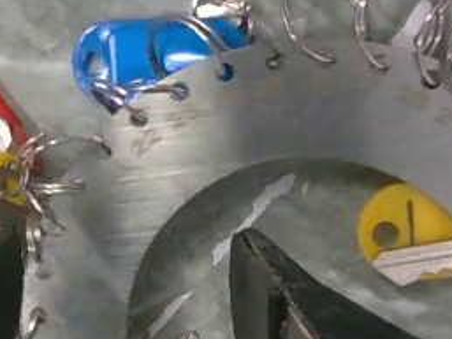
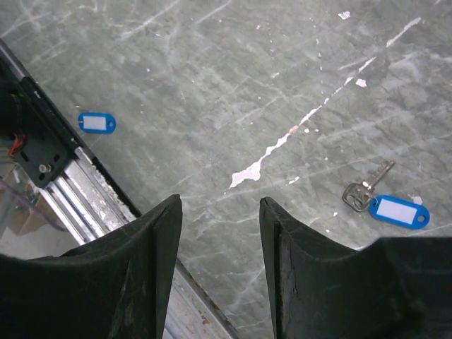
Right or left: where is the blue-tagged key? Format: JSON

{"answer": "right"}

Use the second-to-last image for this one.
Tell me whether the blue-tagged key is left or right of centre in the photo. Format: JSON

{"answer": "left"}

